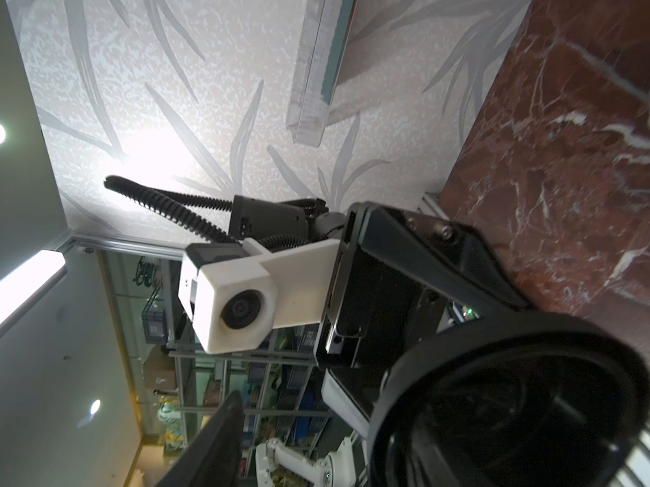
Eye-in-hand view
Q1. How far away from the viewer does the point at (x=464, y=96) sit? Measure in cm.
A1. 65.0 cm

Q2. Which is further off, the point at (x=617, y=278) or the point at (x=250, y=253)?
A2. the point at (x=617, y=278)

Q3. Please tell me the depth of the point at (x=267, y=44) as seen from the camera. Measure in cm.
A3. 56.7 cm

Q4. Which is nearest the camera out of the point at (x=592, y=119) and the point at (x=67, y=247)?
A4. the point at (x=592, y=119)

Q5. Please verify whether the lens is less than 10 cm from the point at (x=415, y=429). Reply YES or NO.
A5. YES

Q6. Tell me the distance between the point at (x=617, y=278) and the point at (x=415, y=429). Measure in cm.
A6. 41.3 cm

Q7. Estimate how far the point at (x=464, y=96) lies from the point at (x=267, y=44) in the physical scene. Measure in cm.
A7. 45.9 cm

